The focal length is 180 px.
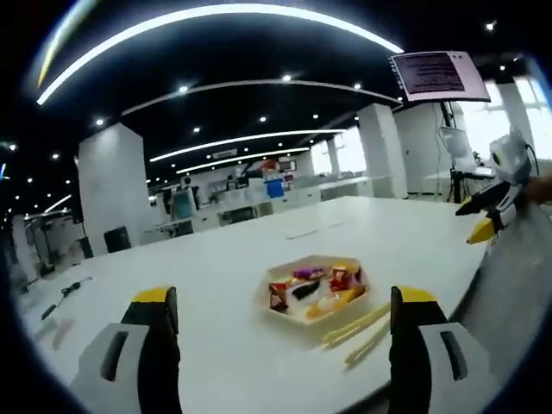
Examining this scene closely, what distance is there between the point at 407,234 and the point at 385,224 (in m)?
0.136

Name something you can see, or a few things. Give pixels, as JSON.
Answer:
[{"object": "black cable", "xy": [68, 289]}]

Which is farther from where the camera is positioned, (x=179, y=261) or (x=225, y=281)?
(x=179, y=261)

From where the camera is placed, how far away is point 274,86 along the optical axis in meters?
2.810

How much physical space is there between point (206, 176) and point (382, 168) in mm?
4847

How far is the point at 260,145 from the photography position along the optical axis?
201.14 inches

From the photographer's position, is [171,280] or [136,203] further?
[136,203]

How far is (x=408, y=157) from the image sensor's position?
390.8 cm

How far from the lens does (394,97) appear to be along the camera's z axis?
3.248 m

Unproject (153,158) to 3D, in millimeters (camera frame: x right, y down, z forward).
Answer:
(-3794, -1503, 4221)

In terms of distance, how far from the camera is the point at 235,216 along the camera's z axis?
3403 mm

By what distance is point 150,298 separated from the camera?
0.231 ft

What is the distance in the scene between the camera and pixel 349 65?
7.316ft

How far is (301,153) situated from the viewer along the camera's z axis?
5417mm

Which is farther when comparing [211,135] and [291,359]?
[211,135]

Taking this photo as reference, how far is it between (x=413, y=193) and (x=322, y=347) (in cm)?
510.3

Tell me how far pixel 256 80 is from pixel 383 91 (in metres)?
2.828

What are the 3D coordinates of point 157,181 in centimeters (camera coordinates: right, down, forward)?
(-407.9, -90.6, 485.1)
